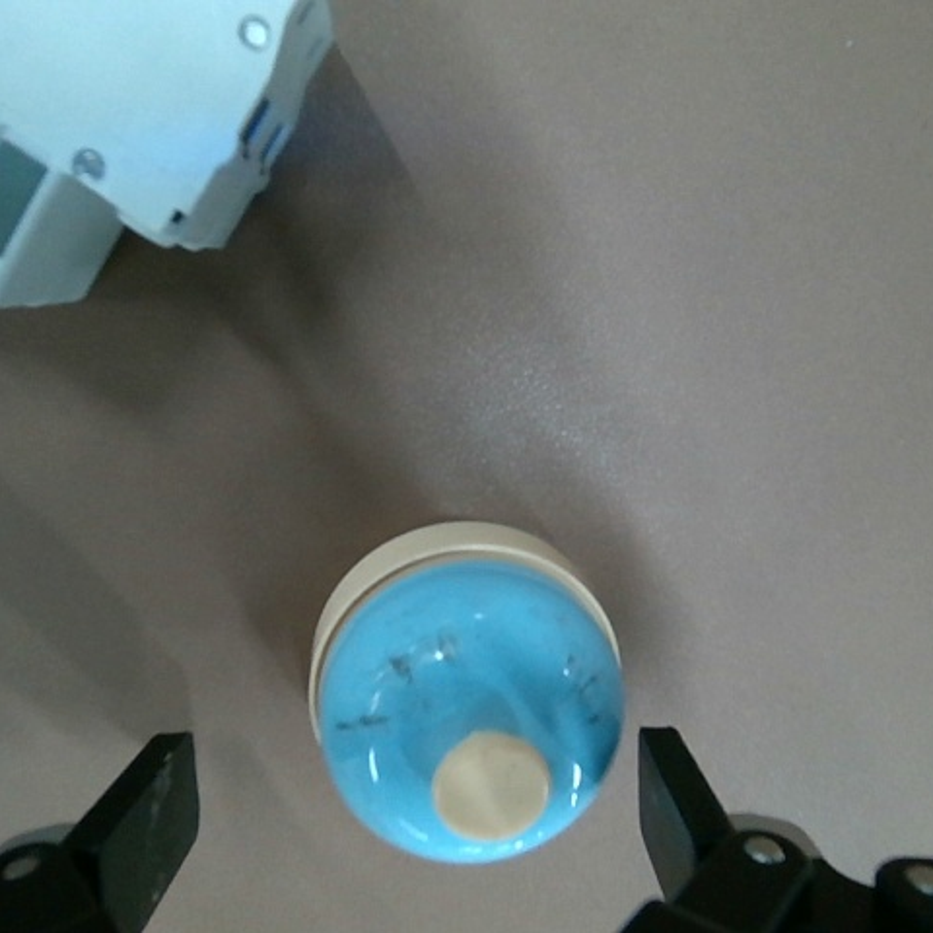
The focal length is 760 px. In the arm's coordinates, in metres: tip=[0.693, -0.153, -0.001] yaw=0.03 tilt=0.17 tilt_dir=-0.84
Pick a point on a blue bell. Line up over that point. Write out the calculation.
Blue bell: pixel (467, 716)
Going straight down, the gripper lands at: (417, 743)
Gap right in the image: about 0.007 m
Gap up in the image: about 0.029 m
Image right, in the arm's axes = (cos(yaw), sin(yaw)) = (cos(0.03), sin(0.03)) = (1.000, 0.030)
Image up, in the arm's axes = (-sin(yaw), cos(yaw)) = (-0.030, 1.000)
Move = gap right * image right + gap up * image up = 0.007 * (1.000, 0.030) + 0.029 * (-0.030, 1.000) = (0.006, 0.029) m
Goal = tip + move = (0.693, -0.153) + (0.006, 0.029) = (0.699, -0.124) m
Distance to move = sqrt(0.006^2 + 0.029^2) = 0.030 m
Already lined up (within 0.02 m)? 0.030 >= 0.02, so no
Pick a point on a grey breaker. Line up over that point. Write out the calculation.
Grey breaker: pixel (55, 137)
Going straight down, the gripper lands at: (417, 743)
Gap right in the image: about -0.047 m
Gap up in the image: about 0.116 m
Image right, in the arm's axes = (cos(yaw), sin(yaw)) = (cos(0.03), sin(0.03)) = (1.000, 0.030)
Image up, in the arm's axes = (-sin(yaw), cos(yaw)) = (-0.030, 1.000)
Move = gap right * image right + gap up * image up = -0.047 * (1.000, 0.030) + 0.116 * (-0.030, 1.000) = (-0.050, 0.115) m
Goal = tip + move = (0.693, -0.153) + (-0.050, 0.115) = (0.643, -0.038) m
Distance to move = sqrt((-0.050)^2 + 0.115^2) = 0.125 m
Already lined up (within 0.02 m)? 0.125 >= 0.02, so no
